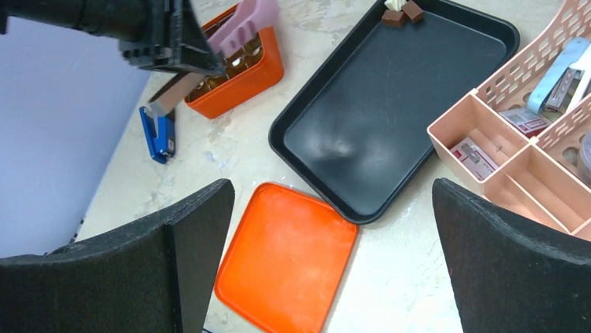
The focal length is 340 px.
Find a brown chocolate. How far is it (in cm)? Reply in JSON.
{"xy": [411, 9], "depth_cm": 53.7}
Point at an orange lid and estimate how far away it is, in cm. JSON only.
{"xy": [284, 262], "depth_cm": 48.2}
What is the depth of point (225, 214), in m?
0.138
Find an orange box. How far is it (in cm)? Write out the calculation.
Pixel: (263, 74)
Opposite edges: (203, 114), (278, 48)
Apparent size = sqrt((278 - 203)**2 + (114 - 48)**2) = 100 px
Real size ~ 18.5 cm
Distance from the camera = focal length * real size / apparent size = 340 * 18.5 / 100 = 62.9 cm
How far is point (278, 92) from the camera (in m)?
0.612
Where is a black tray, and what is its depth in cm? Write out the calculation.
Pixel: (349, 137)
Opposite edges: (312, 186), (462, 6)
Apparent size = sqrt((462 - 312)**2 + (186 - 6)**2) = 234 px
Real size ~ 34.0 cm
Distance from the camera = focal length * real size / apparent size = 340 * 34.0 / 234 = 49.4 cm
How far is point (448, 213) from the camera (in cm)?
12.9
